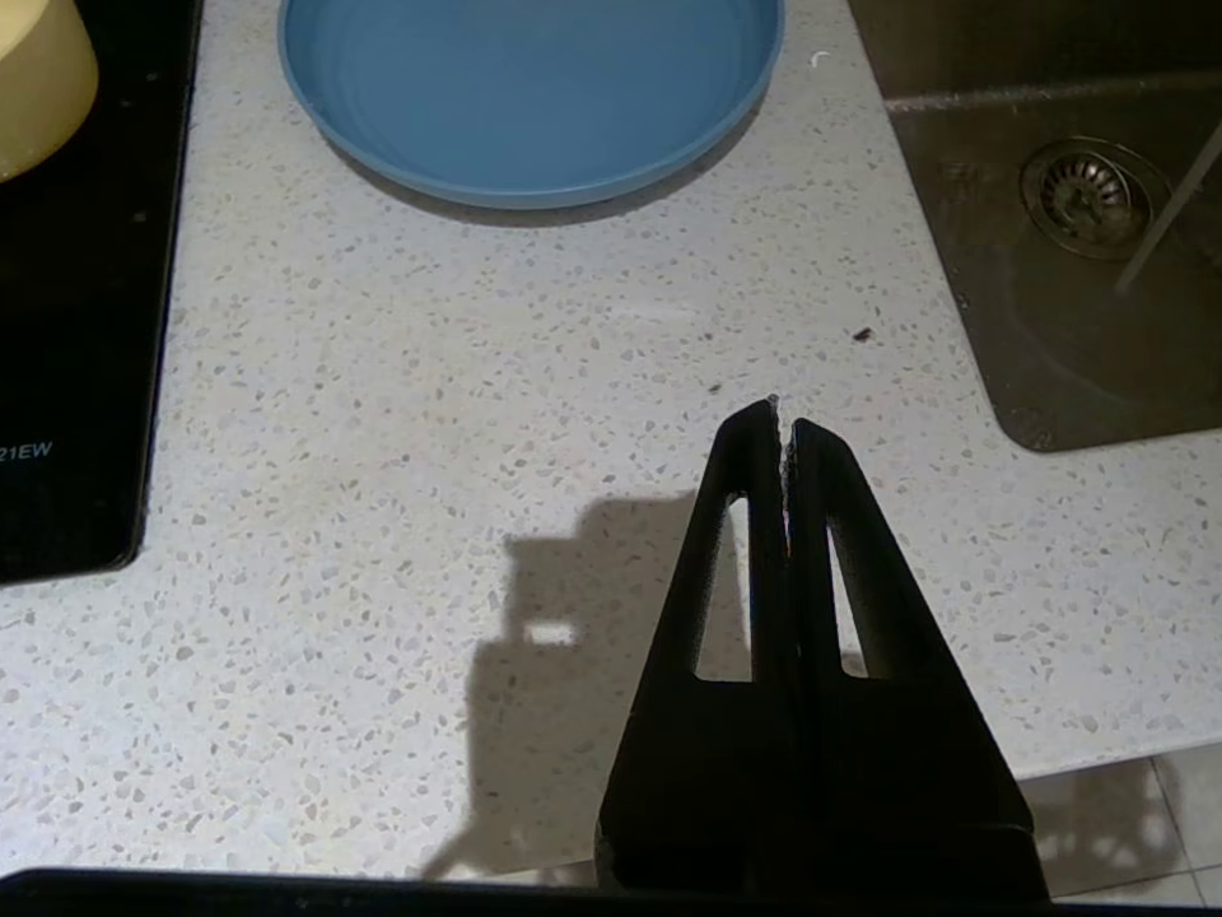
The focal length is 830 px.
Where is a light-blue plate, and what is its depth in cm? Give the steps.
Location: (519, 103)
Endpoints: (304, 105), (754, 105)
Size in the image = 754 - 304 = 450 px
True size ~ 16.6 cm
Distance from the camera = focal length * true size / size in the image = 830 * 16.6 / 450 = 30.6 cm
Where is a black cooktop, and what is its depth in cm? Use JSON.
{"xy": [27, 263], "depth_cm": 28.9}
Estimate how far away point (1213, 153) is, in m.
0.635
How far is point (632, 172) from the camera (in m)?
0.292
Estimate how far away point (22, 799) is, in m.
0.225
